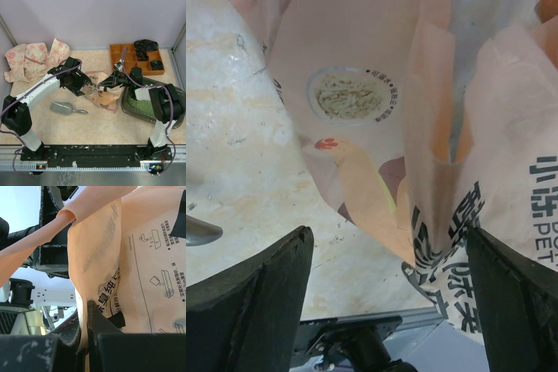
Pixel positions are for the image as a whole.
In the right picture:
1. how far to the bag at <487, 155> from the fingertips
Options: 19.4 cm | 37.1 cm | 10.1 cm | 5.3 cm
5.3 cm
